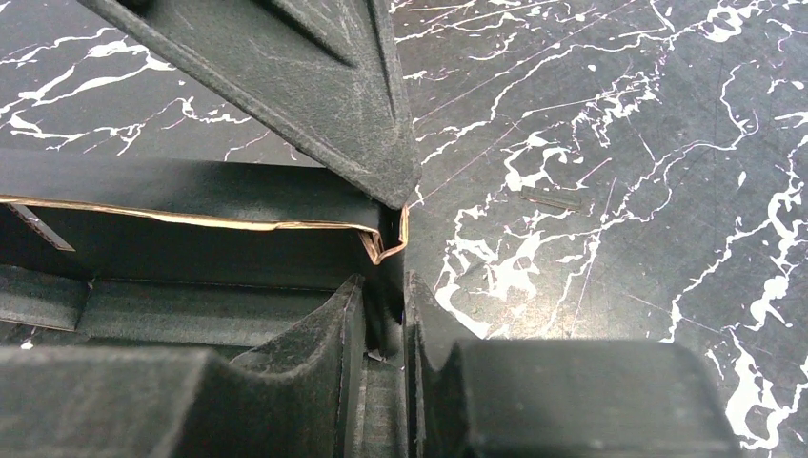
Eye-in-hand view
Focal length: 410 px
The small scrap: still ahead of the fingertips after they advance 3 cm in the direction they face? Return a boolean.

True

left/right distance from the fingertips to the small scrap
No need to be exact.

Right 9 cm

